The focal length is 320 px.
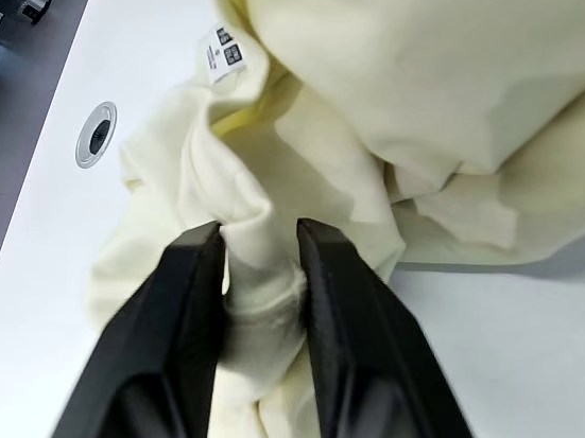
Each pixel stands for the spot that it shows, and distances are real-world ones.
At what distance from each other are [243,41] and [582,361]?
156 mm

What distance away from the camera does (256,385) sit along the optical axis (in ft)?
0.260

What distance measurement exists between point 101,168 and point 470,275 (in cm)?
31.3

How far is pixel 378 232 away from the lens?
0.344ft

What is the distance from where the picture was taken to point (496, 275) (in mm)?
118

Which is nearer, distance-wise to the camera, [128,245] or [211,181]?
[211,181]

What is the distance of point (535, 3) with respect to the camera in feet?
0.293

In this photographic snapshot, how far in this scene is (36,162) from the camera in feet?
1.247

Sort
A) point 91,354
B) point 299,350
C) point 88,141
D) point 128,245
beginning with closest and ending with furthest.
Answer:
point 91,354
point 299,350
point 128,245
point 88,141

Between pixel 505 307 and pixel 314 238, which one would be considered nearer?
pixel 314 238

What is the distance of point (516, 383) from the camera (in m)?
0.114

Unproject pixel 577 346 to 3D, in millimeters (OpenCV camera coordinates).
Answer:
(95, 42, 108)

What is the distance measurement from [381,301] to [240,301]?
32mm

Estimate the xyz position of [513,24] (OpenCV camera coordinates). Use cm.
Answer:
(6.1, -5.4, 9.1)

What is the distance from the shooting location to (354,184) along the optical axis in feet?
0.348

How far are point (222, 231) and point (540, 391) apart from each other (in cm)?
12.1

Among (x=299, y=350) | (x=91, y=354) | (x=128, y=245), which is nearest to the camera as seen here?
(x=91, y=354)

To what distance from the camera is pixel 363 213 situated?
0.105 meters

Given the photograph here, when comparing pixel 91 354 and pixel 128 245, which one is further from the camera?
pixel 128 245

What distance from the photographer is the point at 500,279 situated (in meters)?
0.117

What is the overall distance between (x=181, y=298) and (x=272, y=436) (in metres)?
0.056

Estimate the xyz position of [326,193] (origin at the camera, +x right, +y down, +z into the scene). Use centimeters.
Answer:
(1.1, -0.9, 10.9)

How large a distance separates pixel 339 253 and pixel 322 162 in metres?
0.050
